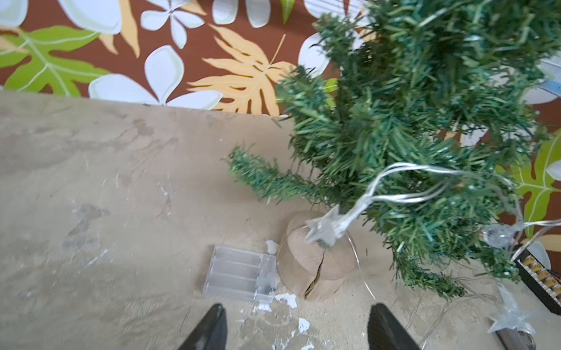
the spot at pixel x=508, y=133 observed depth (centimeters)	17.9
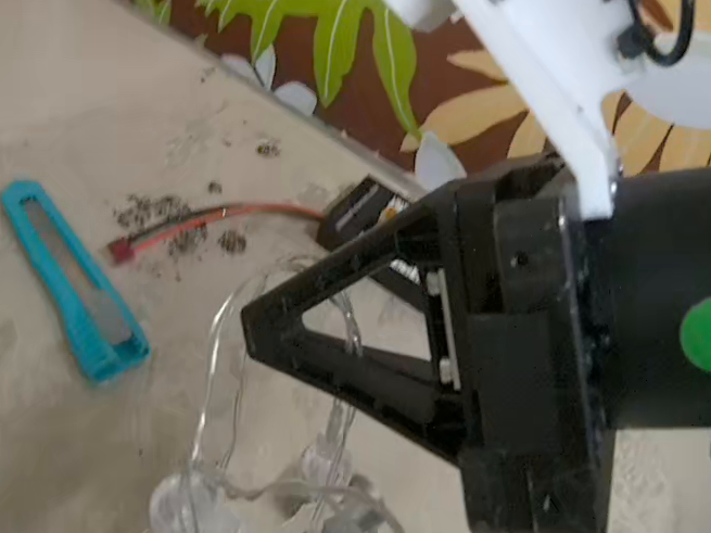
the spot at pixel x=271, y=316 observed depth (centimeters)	21.0
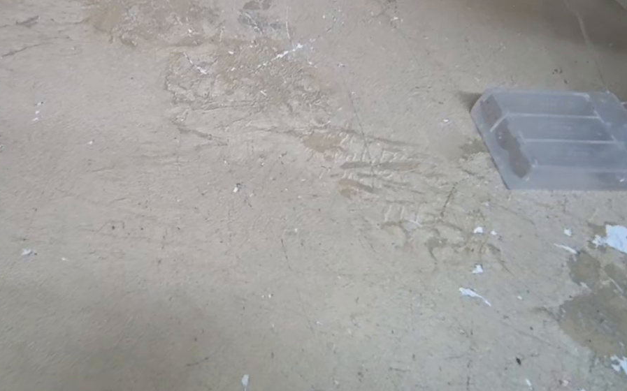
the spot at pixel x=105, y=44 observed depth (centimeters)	23.6
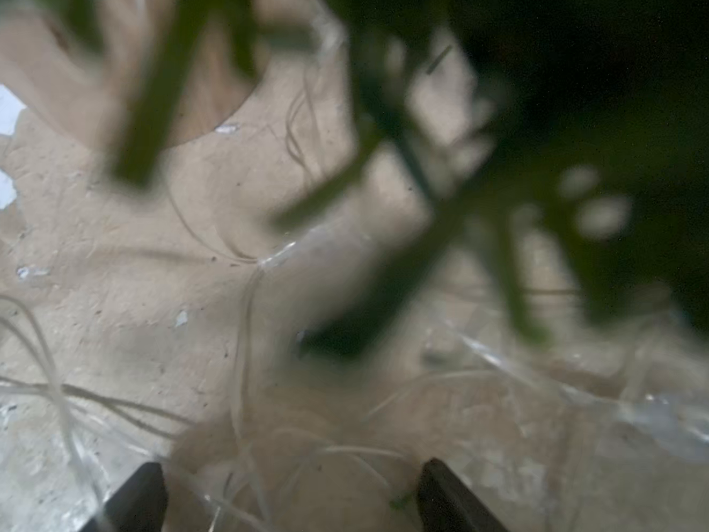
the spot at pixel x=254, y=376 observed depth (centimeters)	10.0
